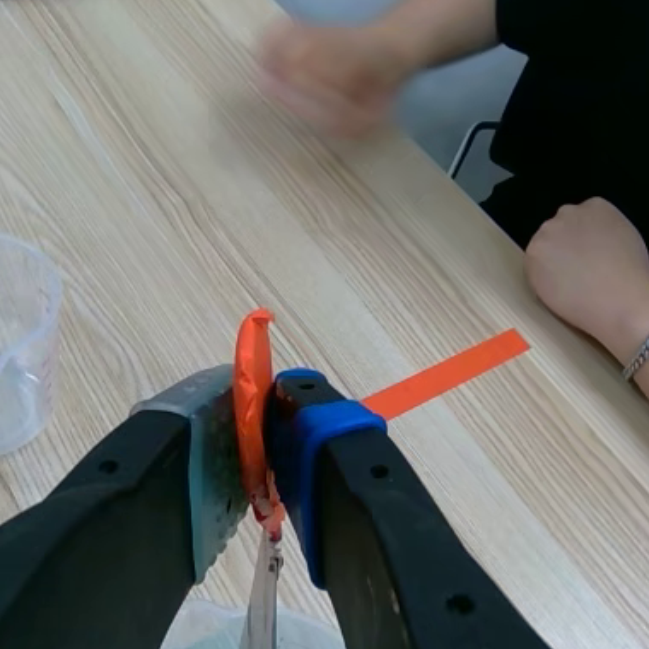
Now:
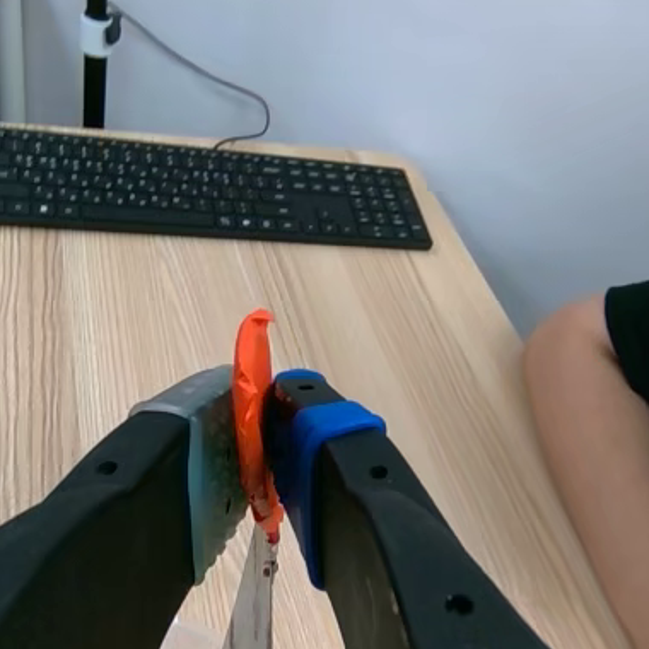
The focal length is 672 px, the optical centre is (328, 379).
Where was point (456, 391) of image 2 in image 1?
[253, 90]
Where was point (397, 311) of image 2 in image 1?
[182, 36]
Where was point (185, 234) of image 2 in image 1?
out of view
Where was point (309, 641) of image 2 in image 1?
[141, 293]
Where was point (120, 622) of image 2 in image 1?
on the gripper
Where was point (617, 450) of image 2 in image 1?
[396, 85]
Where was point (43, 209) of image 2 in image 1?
out of view
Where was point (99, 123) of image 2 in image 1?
out of view
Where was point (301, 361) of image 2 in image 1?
[91, 89]
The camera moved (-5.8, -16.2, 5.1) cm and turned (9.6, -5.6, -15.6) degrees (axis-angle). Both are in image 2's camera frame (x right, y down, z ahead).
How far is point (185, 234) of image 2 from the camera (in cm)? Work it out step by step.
In image 1: out of view, so can't triangulate
Depth by eye ~ 58.3 cm
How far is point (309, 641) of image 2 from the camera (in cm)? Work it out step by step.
In image 1: (141, 293)
Lens distortion: small
Without the rotation = (141, 293) rotated by (-9.6, 5.6, 15.6) degrees = (225, 369)
Parallax in y = 369 - 641 = -272 px
Pixels from centre = 369 - 379 = -10 px
Depth = (focal length * move down - pixels from centre * move ahead) / parallax = (672 * (-16.2) - (-10) * 5.1) / (-272) = (-10886.4 - (-51)) / (-272) = -10835.4 / (-272) = 39.8 cm
